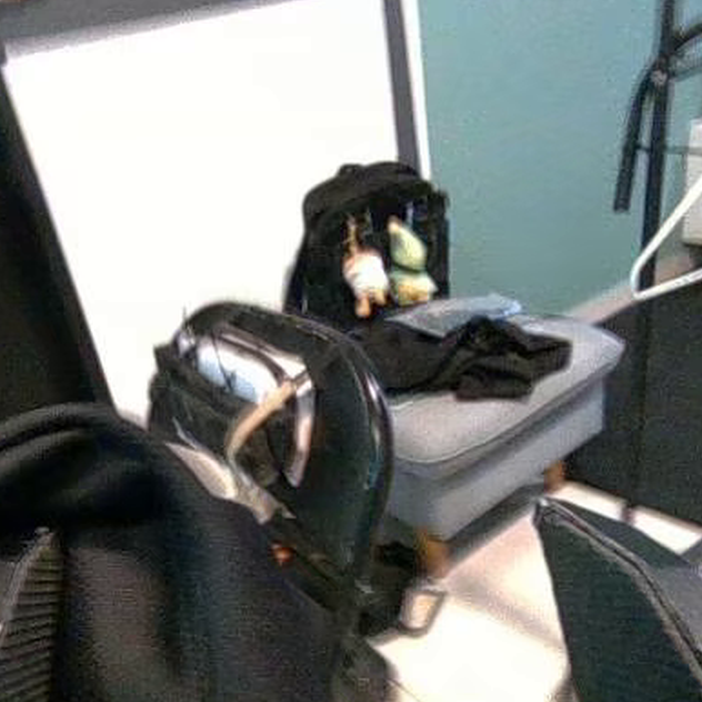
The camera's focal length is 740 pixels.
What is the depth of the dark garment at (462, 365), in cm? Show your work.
True size ≈ 11.1 cm
Opposite edges: (461, 328), (464, 399)
Size in pixels = √((464 - 461)² + (399 - 328)²) = 71 px
Distance = focal length × true size / size in pixels = 740 × 11.1 / 71 = 115.7 cm
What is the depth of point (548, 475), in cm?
142.0
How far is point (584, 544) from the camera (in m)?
0.098
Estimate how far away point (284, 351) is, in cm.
69.2
